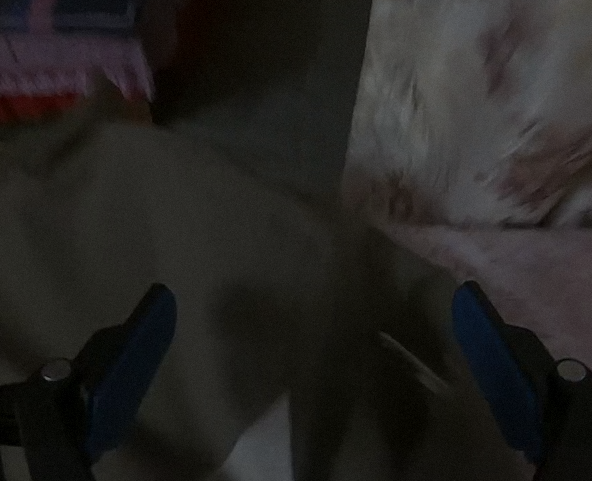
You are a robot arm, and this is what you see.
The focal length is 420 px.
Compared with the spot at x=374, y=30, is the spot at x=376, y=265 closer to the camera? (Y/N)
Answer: Y
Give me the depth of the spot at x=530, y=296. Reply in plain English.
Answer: The spot at x=530, y=296 sits about 7.0 in away.
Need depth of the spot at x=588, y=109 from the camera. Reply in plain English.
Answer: It's roughly 4.8 in from the lens.
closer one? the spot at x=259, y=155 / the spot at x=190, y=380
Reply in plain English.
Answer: Pretty sure it's the spot at x=190, y=380.
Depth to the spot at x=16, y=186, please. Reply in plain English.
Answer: That's 6.9 in.
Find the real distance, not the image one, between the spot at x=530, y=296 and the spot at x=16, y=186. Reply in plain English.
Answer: I get 10.1 in.
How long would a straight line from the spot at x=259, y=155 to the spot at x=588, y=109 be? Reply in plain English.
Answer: Straight line: 42.9 in.
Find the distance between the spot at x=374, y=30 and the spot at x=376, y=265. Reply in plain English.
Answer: It's about 5.4 in.
